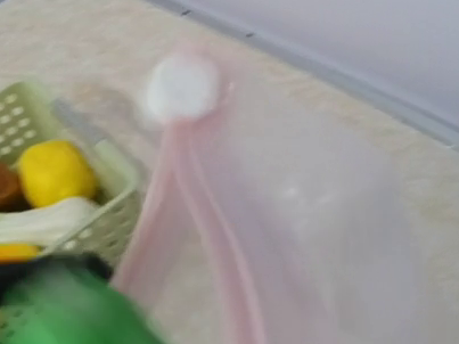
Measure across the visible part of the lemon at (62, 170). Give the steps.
Real size ≈ 6.3 cm
Edges: (20, 178), (89, 166)
Apparent size = √((89 - 20)² + (178 - 166)²) = 70 px
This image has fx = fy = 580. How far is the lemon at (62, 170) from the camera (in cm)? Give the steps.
Distance = focal length × real size / apparent size = 580 × 6.3 / 70 = 52.2 cm
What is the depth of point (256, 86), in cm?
58.4
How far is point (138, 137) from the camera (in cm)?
57.6
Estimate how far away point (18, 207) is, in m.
0.516
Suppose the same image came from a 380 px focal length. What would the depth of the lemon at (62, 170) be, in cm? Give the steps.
Distance = focal length × real size / apparent size = 380 × 6.3 / 70 = 34.2 cm
